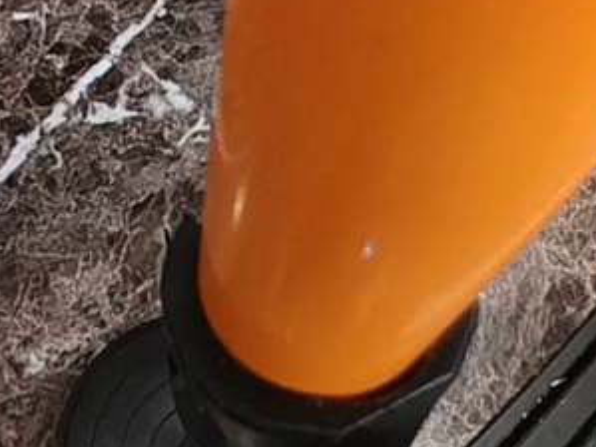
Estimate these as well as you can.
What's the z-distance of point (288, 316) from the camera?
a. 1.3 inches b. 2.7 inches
b
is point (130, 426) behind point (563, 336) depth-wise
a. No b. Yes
a
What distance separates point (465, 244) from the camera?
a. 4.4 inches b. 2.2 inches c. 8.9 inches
b
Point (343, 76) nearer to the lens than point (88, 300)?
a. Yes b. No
a
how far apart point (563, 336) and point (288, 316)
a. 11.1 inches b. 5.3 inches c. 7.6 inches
a
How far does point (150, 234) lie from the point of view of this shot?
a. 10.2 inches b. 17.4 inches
a
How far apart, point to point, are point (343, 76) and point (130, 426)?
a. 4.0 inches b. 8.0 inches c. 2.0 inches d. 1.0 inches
b
